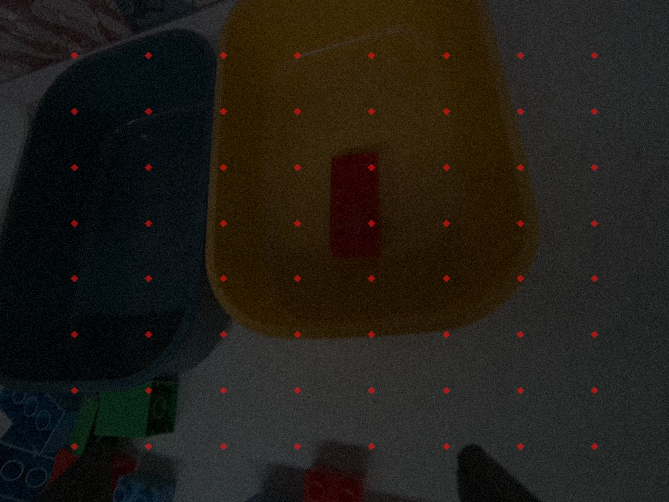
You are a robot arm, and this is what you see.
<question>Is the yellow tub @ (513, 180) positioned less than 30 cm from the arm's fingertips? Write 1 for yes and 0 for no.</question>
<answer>1</answer>
